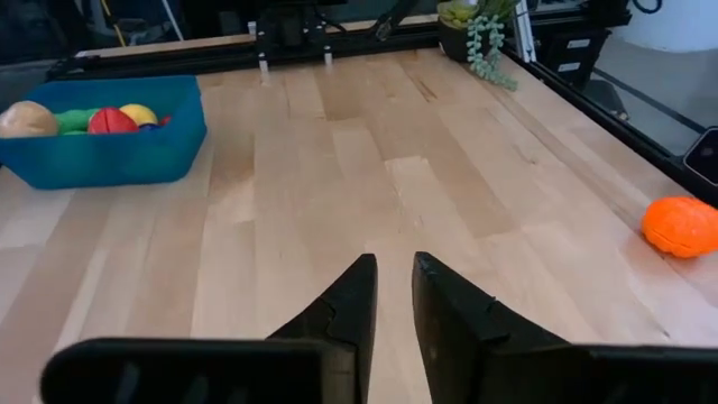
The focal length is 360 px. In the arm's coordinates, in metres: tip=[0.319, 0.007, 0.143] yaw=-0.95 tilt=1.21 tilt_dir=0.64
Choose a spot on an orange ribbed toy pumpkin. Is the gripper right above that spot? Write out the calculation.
Orange ribbed toy pumpkin: at (679, 226)
Spot straight below the gripper: below the image
Gap right in the image ~ 0.233 m
Gap up in the image ~ 0.133 m
Image right, in the arm's axes = (cos(yaw), sin(yaw)) = (cos(-0.95), sin(-0.95)) = (0.582, -0.813)
Image up, in the arm's axes = (-sin(yaw), cos(yaw)) = (0.813, 0.582)
Move = gap right * image right + gap up * image up = 0.233 * (0.582, -0.813) + 0.133 * (0.813, 0.582) = (0.244, -0.112) m
New position = tip + move = (0.319, 0.007) + (0.244, -0.112) = (0.563, -0.105) m
Length of the move = sqrt(0.244**2 + (-0.112)**2) = 0.268 m
Lined up (within 0.02 m)? 0.268 >= 0.02, so no
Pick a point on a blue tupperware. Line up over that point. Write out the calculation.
Blue tupperware: at (148, 156)
Spot straight below the gripper: below the image
Gap right in the image ~ -0.228 m
Gap up in the image ~ 0.233 m
Image right, in the arm's axes = (cos(yaw), sin(yaw)) = (cos(-0.95), sin(-0.95)) = (0.582, -0.813)
Image up, in the arm's axes = (-sin(yaw), cos(yaw)) = (0.813, 0.582)
Move = gap right * image right + gap up * image up = -0.228 * (0.582, -0.813) + 0.233 * (0.813, 0.582) = (0.057, 0.321) m
New position = tip + move = (0.319, 0.007) + (0.057, 0.321) = (0.376, 0.328) m
Length of the move = sqrt(0.057**2 + 0.321**2) = 0.326 m
Already lined up (within 0.02 m)? 0.326 >= 0.02, so no
